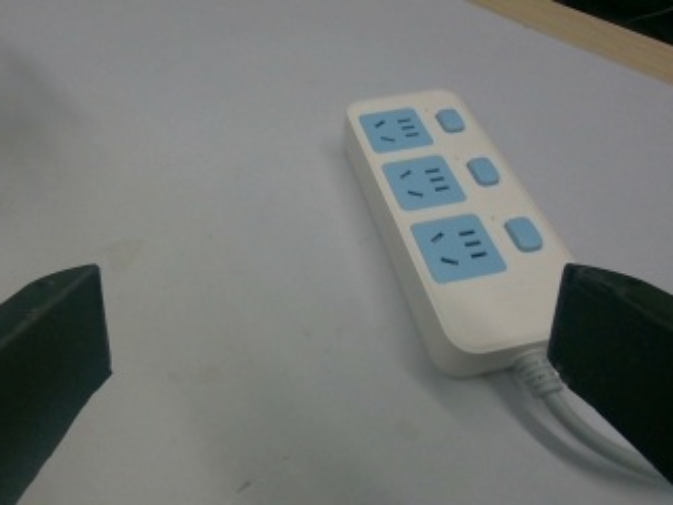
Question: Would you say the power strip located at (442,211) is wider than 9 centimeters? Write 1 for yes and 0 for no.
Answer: 0

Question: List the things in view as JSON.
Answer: ["white power strip with blue sockets and switches", "white power cord", "pale tabletop", "light wood edge", "two dark gripper fingers"]

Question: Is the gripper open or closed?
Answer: It is open.

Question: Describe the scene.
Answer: A white power strip with three blue socket panels and three blue switches lies on a pale, slightly marked surface. Its white cord runs off toward the lower right, partly behind a dark gripper finger. Two dark gripper fingers show at the left and right edges, and a strip of light wood is visible in the top right corner.

